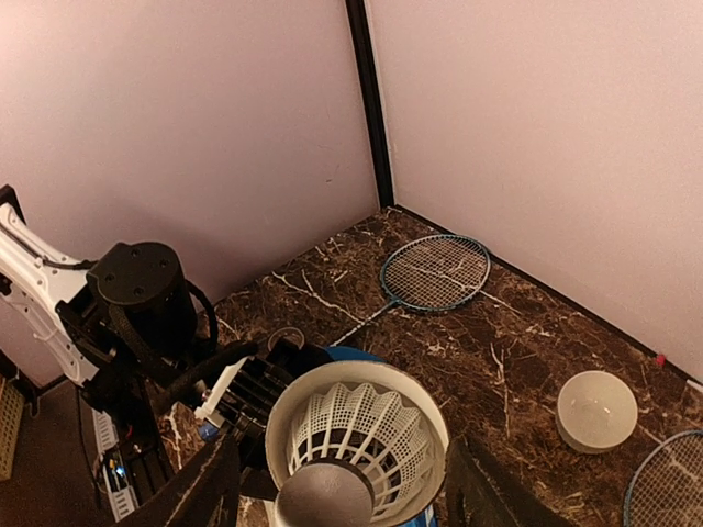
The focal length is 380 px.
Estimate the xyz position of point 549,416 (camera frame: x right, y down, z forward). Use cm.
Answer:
(30.0, 21.9, 45.5)

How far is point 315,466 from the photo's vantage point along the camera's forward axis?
112mm

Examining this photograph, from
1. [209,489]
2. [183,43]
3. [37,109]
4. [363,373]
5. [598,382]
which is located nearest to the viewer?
[209,489]

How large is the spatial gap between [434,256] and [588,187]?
351 mm

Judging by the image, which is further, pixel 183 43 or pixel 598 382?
pixel 183 43

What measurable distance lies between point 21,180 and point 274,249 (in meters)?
0.58

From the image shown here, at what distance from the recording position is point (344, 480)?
0.359 ft

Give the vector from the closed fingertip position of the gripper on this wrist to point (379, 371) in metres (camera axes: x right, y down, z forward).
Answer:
(0.014, -0.010, 0.048)

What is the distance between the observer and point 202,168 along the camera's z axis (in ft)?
2.27

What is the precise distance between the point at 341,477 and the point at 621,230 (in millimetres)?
590

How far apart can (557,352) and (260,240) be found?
656 millimetres

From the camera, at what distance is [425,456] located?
0.402 feet

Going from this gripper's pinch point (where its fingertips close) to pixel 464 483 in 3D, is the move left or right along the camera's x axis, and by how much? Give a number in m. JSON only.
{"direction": "right", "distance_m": 0.027}

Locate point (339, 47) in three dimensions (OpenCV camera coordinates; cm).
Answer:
(-0.3, -47.8, 73.9)

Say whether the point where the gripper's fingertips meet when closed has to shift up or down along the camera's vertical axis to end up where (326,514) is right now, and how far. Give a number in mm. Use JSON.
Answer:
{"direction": "down", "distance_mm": 27}

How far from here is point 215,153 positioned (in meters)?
0.70

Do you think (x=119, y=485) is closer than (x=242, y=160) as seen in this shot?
Yes

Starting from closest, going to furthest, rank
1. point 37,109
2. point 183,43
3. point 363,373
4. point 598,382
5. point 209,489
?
point 209,489 → point 363,373 → point 598,382 → point 37,109 → point 183,43

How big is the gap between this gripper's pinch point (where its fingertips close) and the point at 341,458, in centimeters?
3.1

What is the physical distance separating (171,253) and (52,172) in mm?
516

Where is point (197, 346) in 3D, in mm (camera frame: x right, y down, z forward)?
(-104, 59, 254)

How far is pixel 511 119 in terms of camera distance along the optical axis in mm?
569

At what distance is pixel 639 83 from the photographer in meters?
0.35

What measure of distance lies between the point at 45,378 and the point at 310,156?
2.639 feet

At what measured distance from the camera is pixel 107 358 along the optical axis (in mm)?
252

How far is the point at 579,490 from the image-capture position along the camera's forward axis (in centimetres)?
36.1
